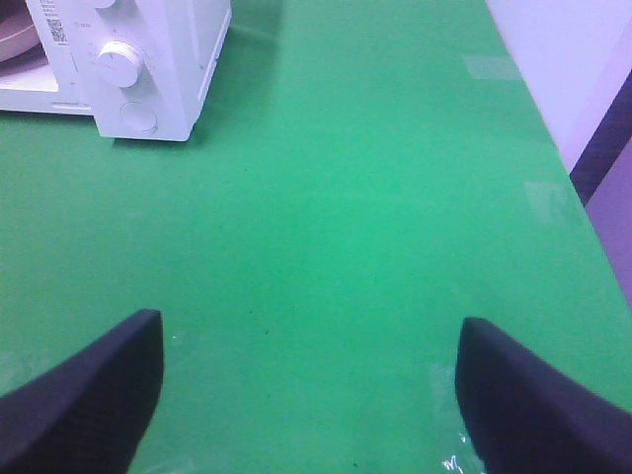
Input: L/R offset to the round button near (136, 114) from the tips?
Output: left 17 centimeters
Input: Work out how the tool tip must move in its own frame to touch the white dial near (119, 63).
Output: left 16 centimeters, then up 4 centimeters, then forward 35 centimeters
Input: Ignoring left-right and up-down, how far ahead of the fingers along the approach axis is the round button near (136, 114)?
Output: roughly 39 centimeters
